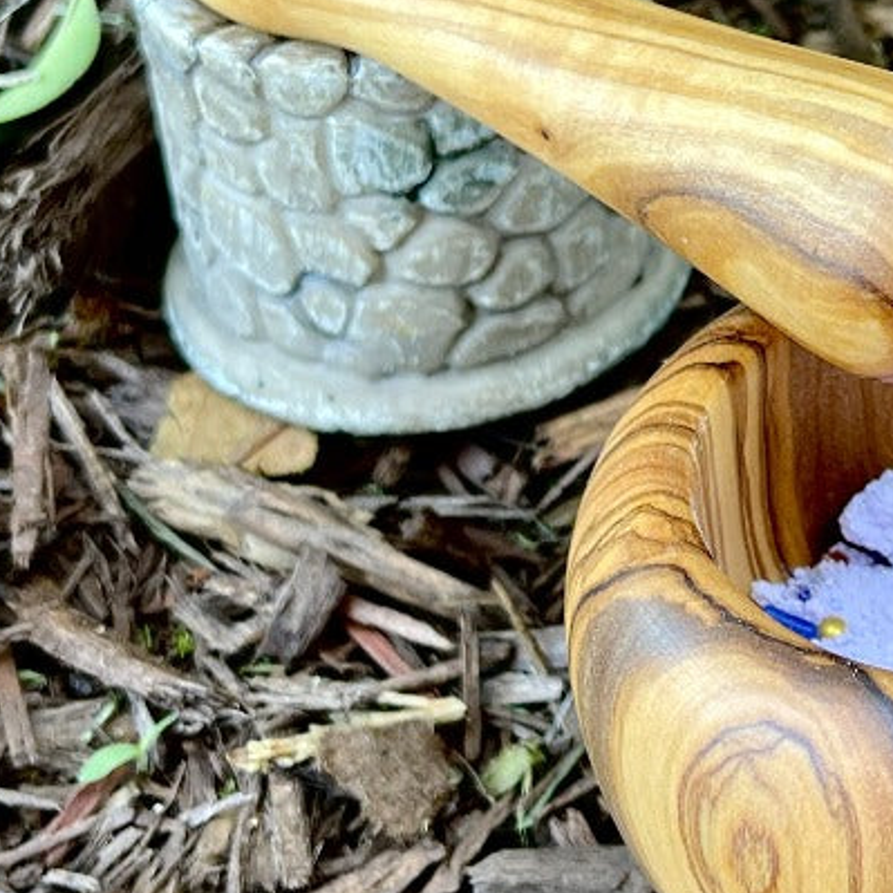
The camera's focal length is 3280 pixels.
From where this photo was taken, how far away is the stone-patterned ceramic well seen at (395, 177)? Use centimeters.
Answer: 44.8 cm.
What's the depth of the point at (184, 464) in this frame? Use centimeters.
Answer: 46.7 cm.
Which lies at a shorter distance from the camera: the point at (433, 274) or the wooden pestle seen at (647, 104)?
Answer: The wooden pestle seen at (647, 104).
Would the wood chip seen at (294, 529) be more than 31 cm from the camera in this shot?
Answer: Yes.
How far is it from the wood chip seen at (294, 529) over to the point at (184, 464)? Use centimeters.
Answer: 2.1 cm.
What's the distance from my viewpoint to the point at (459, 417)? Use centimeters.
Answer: 46.9 cm.
